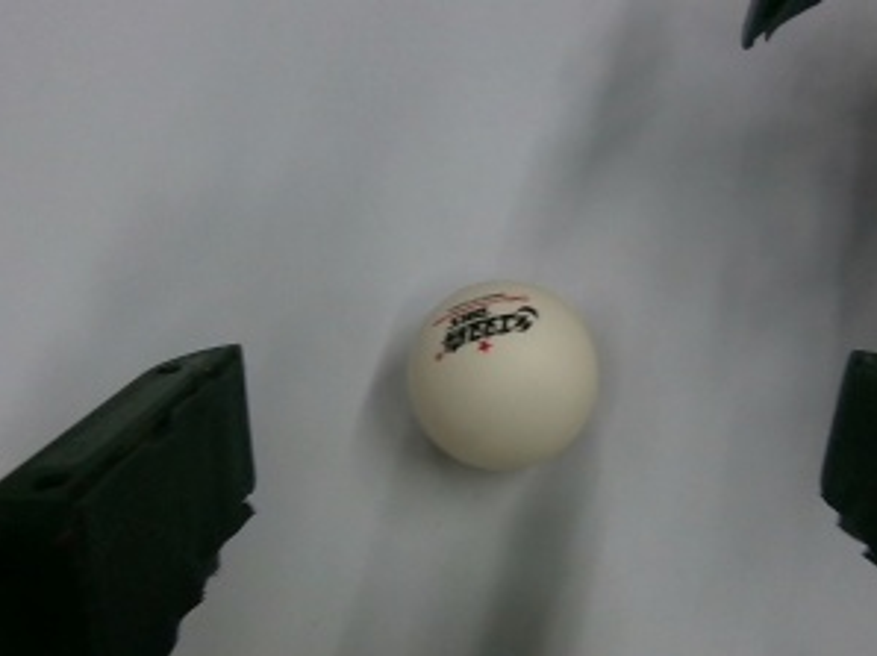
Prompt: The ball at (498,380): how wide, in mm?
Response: 38 mm.

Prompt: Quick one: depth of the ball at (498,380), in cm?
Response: 11.8 cm.

